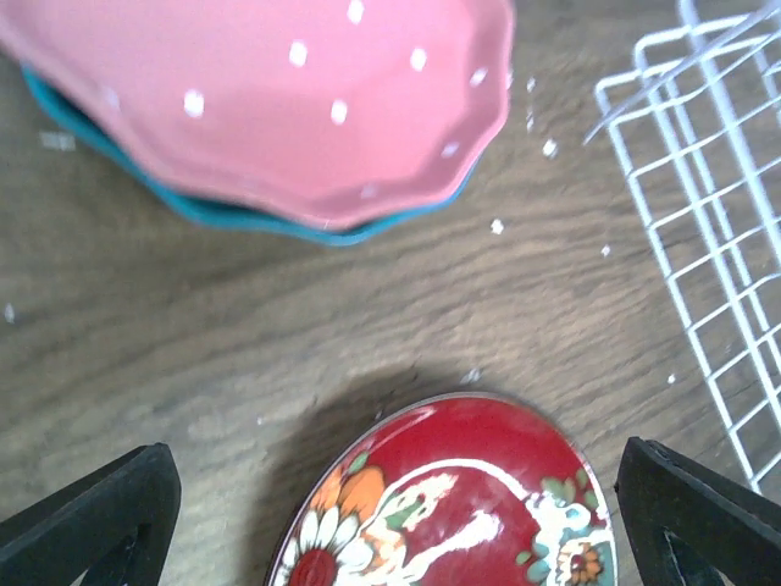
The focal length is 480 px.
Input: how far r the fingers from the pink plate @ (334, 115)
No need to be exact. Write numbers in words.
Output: Thirteen centimetres.
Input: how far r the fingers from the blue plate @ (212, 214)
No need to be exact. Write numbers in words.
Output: Ten centimetres.
